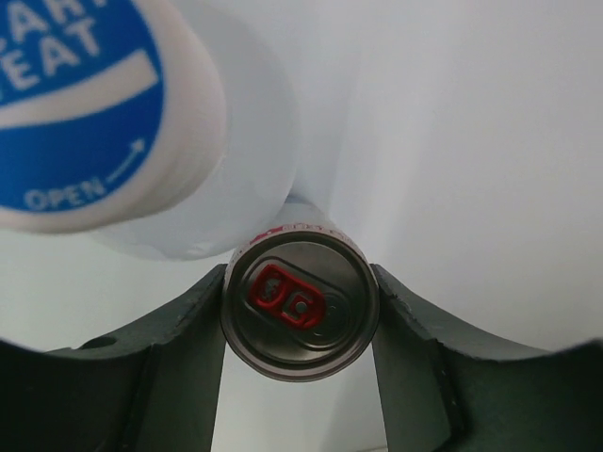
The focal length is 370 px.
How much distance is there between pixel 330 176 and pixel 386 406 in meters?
0.16

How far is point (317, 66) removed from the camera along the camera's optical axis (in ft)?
0.77

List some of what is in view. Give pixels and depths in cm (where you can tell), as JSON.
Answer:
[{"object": "blue cap label", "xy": [85, 113]}, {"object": "silver can", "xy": [300, 307], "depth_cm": 11.7}]

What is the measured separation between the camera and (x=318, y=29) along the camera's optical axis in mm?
233

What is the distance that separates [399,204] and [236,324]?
0.562 ft

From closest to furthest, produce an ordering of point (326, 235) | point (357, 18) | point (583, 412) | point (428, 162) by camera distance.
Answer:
point (583, 412), point (326, 235), point (357, 18), point (428, 162)

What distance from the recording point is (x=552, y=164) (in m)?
0.27

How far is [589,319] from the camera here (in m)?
0.29

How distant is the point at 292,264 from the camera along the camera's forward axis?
11.7 cm

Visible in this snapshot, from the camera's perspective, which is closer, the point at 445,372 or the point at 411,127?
the point at 445,372

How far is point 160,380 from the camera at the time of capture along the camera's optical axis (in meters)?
0.07

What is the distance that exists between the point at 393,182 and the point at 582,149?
0.479 ft

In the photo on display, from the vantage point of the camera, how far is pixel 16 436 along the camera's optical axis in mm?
41

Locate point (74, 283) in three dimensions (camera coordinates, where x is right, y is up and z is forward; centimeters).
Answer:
(-15.1, -3.6, 23.9)

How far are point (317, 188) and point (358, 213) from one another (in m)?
0.03

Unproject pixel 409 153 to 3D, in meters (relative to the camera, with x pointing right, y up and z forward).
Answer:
(0.072, 0.052, 0.252)

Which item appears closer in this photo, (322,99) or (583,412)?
(583,412)

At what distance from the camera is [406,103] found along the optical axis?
0.25 m
